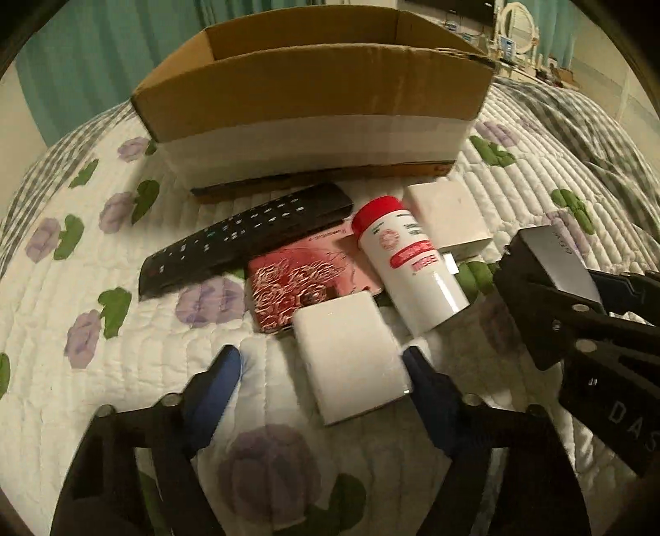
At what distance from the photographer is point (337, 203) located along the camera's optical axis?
15.5 centimetres

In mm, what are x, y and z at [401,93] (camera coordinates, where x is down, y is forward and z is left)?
(-103, 105, -44)

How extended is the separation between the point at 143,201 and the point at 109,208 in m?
0.04

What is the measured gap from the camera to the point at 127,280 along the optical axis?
5.76 inches

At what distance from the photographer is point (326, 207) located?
0.15 meters

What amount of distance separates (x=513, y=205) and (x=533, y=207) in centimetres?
1.9

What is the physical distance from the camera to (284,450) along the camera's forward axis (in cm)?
8.8

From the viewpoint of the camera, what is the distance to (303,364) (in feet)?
0.39

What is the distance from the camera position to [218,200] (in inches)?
7.10

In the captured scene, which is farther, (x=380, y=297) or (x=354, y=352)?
(x=380, y=297)

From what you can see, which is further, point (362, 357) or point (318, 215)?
point (318, 215)

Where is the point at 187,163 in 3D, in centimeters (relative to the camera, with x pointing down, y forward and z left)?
(-7.8, 13.6, 8.7)

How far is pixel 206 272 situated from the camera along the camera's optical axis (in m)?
0.16

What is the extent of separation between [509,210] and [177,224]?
26.3cm

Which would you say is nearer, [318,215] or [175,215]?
[318,215]

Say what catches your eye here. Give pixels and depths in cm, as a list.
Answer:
- remote (248, 237): 14.9 cm

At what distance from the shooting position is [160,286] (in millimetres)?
138
